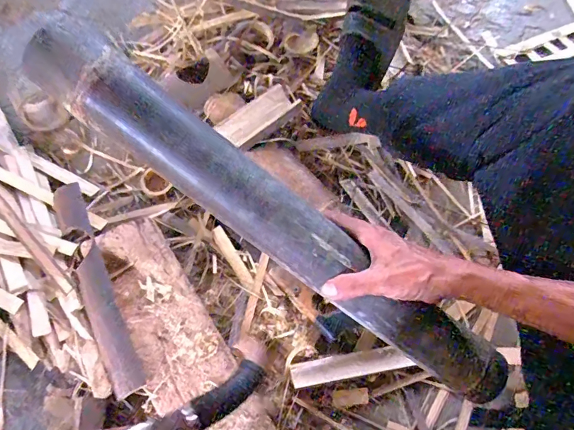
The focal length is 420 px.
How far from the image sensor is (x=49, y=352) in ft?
1.901

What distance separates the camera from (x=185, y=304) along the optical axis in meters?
0.594

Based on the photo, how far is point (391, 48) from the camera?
78.3 cm

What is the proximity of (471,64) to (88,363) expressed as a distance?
0.897m

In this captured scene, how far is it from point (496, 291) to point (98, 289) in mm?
517

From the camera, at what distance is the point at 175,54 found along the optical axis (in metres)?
0.808

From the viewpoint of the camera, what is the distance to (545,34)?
0.906 meters

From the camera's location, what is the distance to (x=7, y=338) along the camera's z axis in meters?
0.581

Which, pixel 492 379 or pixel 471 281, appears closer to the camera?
pixel 471 281

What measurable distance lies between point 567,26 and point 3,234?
1160mm

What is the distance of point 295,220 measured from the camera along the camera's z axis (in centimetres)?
39.3

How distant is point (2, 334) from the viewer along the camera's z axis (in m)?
0.584

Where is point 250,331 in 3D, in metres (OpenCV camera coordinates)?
(-0.052, 0.168, 0.593)

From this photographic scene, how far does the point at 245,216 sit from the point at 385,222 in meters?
0.372

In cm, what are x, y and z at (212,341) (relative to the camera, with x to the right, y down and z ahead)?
(-10.4, 17.6, 57.5)

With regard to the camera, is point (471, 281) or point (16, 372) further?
point (16, 372)

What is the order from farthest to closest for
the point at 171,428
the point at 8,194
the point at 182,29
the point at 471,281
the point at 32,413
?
1. the point at 182,29
2. the point at 8,194
3. the point at 32,413
4. the point at 171,428
5. the point at 471,281

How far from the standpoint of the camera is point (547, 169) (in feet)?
1.502

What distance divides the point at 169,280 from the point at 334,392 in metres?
0.288

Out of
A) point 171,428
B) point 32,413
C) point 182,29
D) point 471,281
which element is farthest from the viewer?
point 182,29

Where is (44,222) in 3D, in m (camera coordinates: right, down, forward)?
(-0.383, 0.012, 0.647)

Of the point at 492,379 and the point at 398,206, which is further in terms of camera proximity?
the point at 398,206

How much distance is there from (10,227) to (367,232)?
0.560 meters
